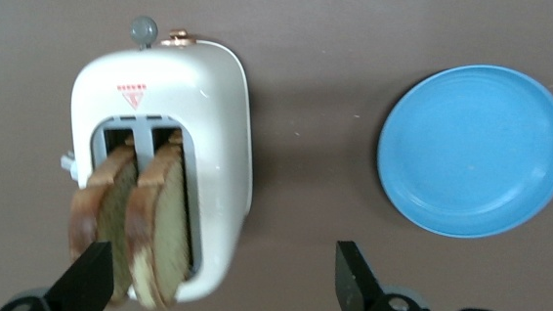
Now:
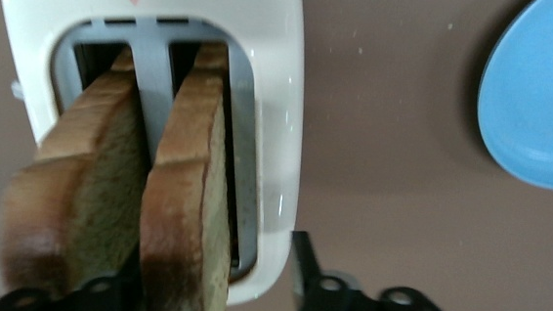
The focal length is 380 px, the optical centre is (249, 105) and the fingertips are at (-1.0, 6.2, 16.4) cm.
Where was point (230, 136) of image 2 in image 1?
[185, 180]
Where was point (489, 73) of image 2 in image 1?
[382, 144]
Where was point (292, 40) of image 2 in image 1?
[216, 127]
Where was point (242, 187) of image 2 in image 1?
[194, 214]
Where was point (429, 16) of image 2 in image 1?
[341, 109]
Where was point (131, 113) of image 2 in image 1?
[133, 167]
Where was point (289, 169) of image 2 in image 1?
[220, 202]
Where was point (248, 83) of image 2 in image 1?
[192, 149]
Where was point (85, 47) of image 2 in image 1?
[110, 131]
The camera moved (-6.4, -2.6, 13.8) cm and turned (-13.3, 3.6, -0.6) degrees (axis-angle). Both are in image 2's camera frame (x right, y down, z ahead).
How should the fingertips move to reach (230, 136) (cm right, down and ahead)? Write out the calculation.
Match in image 1: (185, 180)
Lens distortion: small
Corrected for the turn = (185, 180) rotated by (13.3, -3.6, 0.6) degrees = (161, 90)
Parallax in x = 161 − 230 = -69 px
Pixels from centre = 161 − 249 = -88 px
Depth = (focal length × move right − pixels from centre × move ahead) / parallax = (380 × (-6.4) − (-88) × 13.8) / (-69) = (-2432 − (-1214.4)) / (-69) = -1217.6 / (-69) = 17.6 cm
Right of the camera = (x − centre x) × depth / focal length = (230 − 249) × 17.6 / 380 = -0.9 cm
Down from the camera = (y − centre y) × depth / focal length = (136 − 105) × 17.6 / 380 = 1.4 cm
From the fingertips = (right, down, depth) − fingertips = (-0.9, 1.4, 17.6) − (-1.0, 6.2, 16.4) = (0.1, -4.8, 1.2) cm
Between the fingers? no
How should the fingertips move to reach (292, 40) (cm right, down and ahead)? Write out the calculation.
Match in image 1: (216, 127)
Lens distortion: small
Corrected for the turn = (216, 127) rotated by (13.3, -3.6, 0.6) degrees = (191, 37)
Parallax in x = 191 − 292 = -101 px
Pixels from centre = 191 − 249 = -58 px
Depth = (focal length × move right − pixels from centre × move ahead) / parallax = (380 × (-6.4) − (-58) × 13.8) / (-101) = (-2432 − (-800.4)) / (-101) = -1631.6 / (-101) = 16.2 cm
Right of the camera = (x − centre x) × depth / focal length = (292 − 249) × 16.2 / 380 = 1.8 cm
Down from the camera = (y − centre y) × depth / focal length = (40 − 105) × 16.2 / 380 = -2.8 cm
From the fingertips = (right, down, depth) − fingertips = (1.8, -2.8, 16.2) − (-1.0, 6.2, 16.4) = (2.8, -9.0, -0.2) cm
Between the fingers? no
